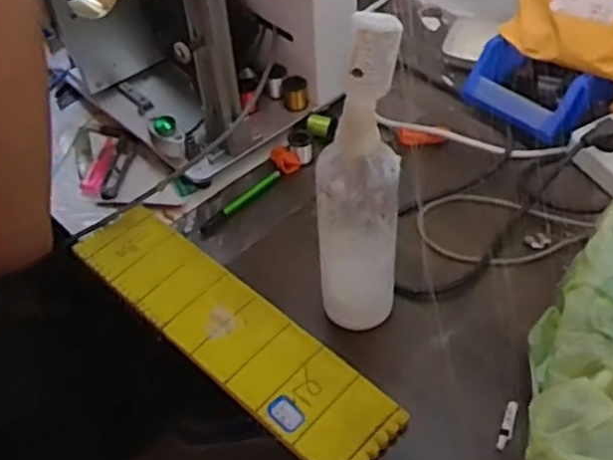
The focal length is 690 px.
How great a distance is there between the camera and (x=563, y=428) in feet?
1.429

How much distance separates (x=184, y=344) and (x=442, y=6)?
2.044 feet

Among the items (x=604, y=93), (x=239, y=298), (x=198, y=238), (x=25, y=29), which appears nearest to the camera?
(x=25, y=29)

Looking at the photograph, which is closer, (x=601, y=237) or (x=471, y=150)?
(x=601, y=237)

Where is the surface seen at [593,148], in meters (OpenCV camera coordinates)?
(0.298, -0.084, 0.704)

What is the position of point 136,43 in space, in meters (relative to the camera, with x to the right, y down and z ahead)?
(-0.210, -0.232, 0.868)

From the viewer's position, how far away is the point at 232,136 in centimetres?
74.2

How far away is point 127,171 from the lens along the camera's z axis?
800 mm

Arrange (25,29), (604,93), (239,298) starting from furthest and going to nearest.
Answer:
(604,93) → (239,298) → (25,29)

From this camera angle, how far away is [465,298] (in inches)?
25.15

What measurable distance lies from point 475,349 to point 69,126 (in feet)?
1.905

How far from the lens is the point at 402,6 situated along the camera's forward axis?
963 millimetres

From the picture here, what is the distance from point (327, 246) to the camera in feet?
1.855

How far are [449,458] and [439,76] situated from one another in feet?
1.613

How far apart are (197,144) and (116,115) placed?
0.398ft

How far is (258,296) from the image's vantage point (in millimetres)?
647

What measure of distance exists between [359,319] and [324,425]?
9.9 cm

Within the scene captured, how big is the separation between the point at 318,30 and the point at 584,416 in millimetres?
471

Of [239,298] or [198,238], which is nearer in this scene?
[239,298]

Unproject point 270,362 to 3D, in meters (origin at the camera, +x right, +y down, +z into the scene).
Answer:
(-0.030, 0.112, 0.590)

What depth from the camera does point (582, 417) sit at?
1.428ft

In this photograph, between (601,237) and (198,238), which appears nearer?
(601,237)

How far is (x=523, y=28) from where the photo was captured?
77.2 cm
